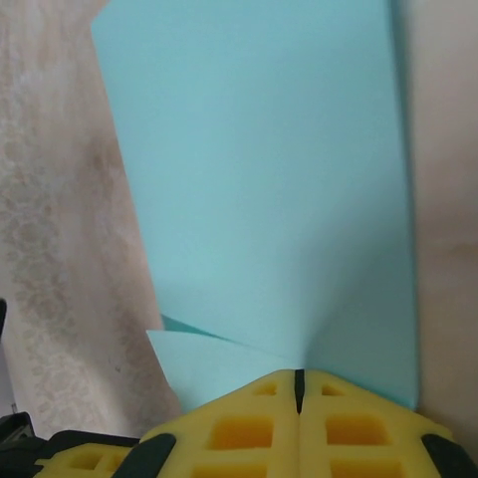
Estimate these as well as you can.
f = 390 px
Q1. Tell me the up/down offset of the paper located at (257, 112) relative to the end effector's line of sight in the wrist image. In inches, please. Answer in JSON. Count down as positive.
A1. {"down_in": -2.4}

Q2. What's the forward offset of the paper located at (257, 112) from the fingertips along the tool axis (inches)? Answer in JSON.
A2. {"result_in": 0.9}

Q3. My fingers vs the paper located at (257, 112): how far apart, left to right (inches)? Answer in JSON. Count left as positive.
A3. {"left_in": 0.4}

